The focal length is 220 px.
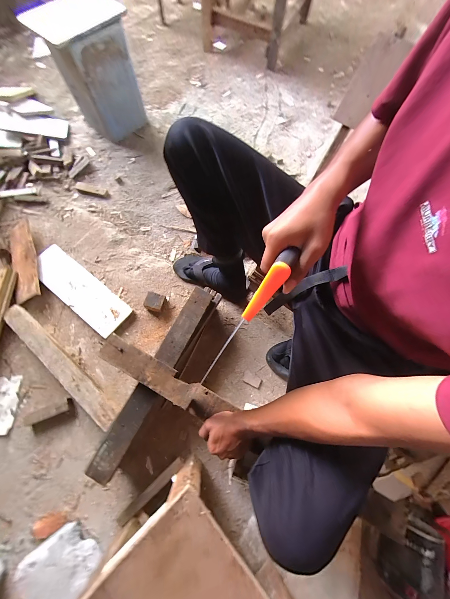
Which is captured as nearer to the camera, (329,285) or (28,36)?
(329,285)

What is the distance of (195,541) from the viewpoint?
34.9 centimetres

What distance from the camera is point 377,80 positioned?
508 mm

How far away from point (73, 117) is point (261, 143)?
3.201 ft

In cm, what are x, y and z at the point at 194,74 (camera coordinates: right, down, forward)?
(-18.4, -134.4, 128.9)

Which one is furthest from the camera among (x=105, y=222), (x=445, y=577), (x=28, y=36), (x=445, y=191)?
(x=28, y=36)

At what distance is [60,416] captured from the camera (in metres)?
0.602

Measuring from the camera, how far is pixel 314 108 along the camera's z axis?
1218 millimetres

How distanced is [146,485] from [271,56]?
2.145m

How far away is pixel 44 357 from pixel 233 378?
0.553m

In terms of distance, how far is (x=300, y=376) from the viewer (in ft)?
1.390

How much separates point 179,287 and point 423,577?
34.57 inches

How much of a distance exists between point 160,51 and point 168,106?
59.4cm

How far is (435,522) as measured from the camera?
52.2 centimetres

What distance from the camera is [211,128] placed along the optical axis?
411mm

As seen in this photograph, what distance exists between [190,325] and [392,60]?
772 mm

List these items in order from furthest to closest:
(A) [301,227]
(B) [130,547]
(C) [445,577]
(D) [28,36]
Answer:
(D) [28,36], (C) [445,577], (B) [130,547], (A) [301,227]

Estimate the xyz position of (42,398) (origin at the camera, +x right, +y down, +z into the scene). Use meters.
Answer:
(-0.527, 0.287, 0.625)

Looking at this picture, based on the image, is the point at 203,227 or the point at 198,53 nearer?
the point at 203,227

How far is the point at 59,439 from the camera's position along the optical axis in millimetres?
586

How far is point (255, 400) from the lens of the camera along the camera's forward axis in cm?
63.6

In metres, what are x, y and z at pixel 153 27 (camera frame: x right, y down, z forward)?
(-0.478, -1.829, 1.452)

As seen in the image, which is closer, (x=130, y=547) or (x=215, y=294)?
(x=130, y=547)
